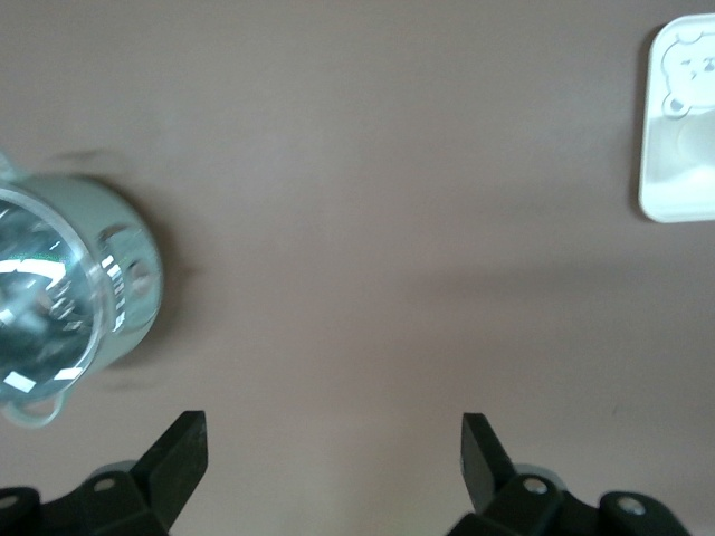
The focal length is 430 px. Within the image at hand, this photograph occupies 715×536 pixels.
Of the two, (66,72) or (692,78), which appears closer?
(692,78)

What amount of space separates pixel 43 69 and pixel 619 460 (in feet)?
2.96

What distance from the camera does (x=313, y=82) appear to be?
508 millimetres

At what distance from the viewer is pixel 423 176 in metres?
0.53

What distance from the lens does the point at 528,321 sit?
55.7 cm

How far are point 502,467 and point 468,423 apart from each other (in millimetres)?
29

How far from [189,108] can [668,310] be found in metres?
0.65

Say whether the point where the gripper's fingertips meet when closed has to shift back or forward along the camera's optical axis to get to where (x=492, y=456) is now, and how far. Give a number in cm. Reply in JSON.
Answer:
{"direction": "back", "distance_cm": 4.5}

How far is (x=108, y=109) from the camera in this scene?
20.76 inches

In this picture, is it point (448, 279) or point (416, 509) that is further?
point (416, 509)

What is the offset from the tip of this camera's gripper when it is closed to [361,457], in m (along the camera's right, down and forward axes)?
(0.011, 0.200, 0.449)

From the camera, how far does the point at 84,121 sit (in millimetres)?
532

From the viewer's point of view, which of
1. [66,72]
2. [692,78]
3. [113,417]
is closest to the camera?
[692,78]

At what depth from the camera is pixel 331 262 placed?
0.55 meters

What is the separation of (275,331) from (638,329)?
1.547 ft

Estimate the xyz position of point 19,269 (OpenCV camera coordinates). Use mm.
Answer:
(-406, -4, 510)

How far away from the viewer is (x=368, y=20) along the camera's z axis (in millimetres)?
490

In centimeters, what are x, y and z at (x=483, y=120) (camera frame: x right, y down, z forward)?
(14.4, -18.0, 50.7)

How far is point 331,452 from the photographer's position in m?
0.61

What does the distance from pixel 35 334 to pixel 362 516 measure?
1.645 feet

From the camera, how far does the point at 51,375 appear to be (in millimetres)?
489

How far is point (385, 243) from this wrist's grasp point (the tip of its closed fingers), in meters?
0.40

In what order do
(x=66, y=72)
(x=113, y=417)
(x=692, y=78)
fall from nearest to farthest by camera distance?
(x=692, y=78)
(x=66, y=72)
(x=113, y=417)

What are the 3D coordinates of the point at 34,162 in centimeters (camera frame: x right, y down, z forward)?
(-41.6, -14.1, 54.6)

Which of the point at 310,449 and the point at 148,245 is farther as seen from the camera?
the point at 310,449

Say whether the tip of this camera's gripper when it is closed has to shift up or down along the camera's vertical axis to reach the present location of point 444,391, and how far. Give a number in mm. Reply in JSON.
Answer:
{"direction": "down", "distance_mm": 98}

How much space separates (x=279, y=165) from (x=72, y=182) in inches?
9.33
